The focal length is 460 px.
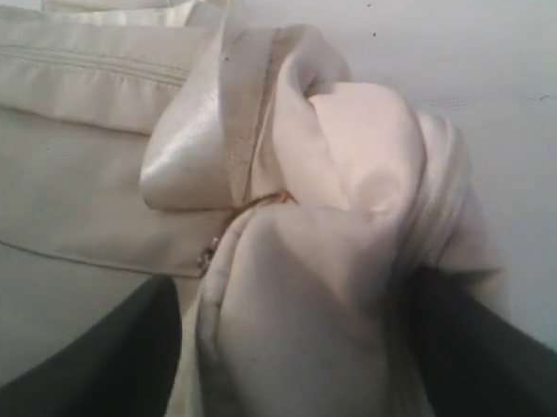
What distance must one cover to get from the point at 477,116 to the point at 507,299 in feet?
0.341

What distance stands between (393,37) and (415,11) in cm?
2.3

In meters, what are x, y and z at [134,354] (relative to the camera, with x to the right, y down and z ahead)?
(-0.032, 0.033, 0.107)

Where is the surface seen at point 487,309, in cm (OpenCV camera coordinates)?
(4.2, 2.0, 9.4)

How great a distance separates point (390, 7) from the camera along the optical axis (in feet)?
0.974

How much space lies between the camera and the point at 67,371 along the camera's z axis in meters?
0.082

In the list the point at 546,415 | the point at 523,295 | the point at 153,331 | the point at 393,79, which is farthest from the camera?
the point at 393,79

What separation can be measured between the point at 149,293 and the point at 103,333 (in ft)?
0.075

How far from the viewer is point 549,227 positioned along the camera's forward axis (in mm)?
247

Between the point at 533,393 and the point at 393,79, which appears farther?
the point at 393,79

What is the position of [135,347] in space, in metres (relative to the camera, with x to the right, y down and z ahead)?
(-0.032, 0.031, 0.108)

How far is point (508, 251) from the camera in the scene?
0.814 feet

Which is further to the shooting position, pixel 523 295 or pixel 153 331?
pixel 523 295

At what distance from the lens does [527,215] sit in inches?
9.86

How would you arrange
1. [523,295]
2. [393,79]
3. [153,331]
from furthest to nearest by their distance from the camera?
1. [393,79]
2. [523,295]
3. [153,331]

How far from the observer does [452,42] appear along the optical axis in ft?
0.925

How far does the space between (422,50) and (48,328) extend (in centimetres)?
25.9

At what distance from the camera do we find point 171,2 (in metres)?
0.325

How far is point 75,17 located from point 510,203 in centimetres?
31.4

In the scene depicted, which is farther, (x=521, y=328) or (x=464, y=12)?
(x=464, y=12)

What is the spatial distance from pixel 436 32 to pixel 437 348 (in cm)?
23.2

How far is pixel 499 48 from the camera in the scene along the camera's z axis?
0.903 ft

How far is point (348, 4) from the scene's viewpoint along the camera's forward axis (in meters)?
0.304
